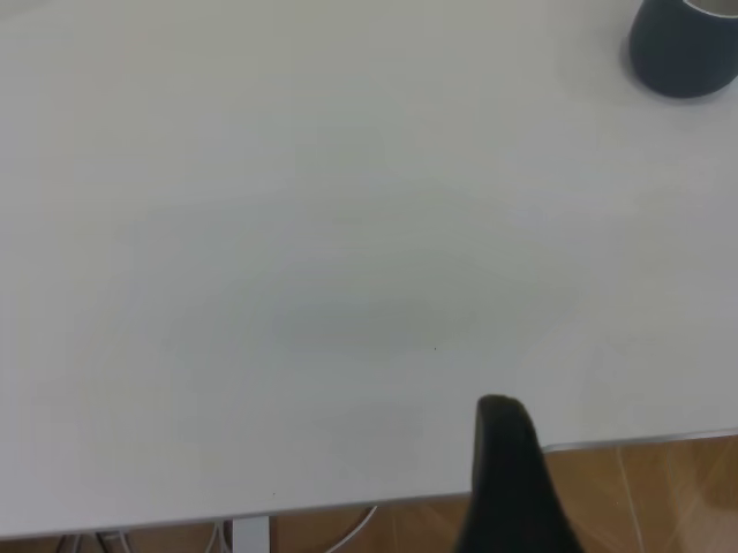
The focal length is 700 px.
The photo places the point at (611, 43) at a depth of 60.8 cm.
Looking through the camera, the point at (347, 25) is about 61.9 cm away.
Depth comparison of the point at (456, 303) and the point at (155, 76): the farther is the point at (155, 76).
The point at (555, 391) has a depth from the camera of 47.7 cm.
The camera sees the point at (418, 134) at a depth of 56.9 cm.
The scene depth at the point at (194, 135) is 57.0 cm.
